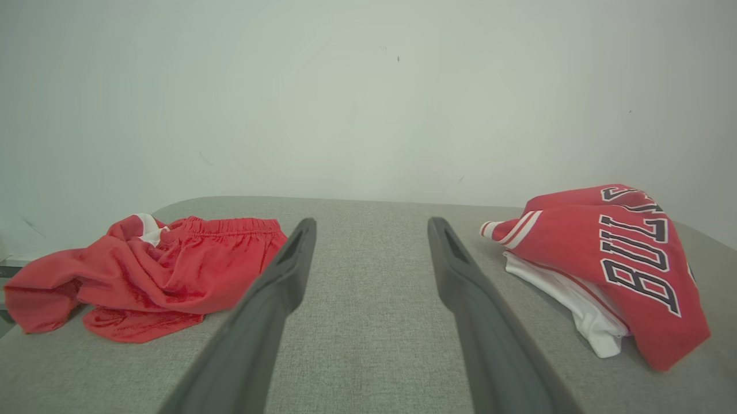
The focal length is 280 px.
Relative to the camera, the spot at pixel [658, 66] sits at a depth of fifty-eight centimetres.
Out of the spot at pixel [291, 305] and the spot at pixel [511, 24], the one further from the camera is the spot at pixel [511, 24].
The spot at pixel [651, 347] lies at roughly twenty-three centimetres from the camera.
The z-distance from the camera to the spot at pixel [309, 386] is twenty-one centimetres.
Measured from the camera, the spot at pixel [308, 123] is fifty-nine centimetres away.
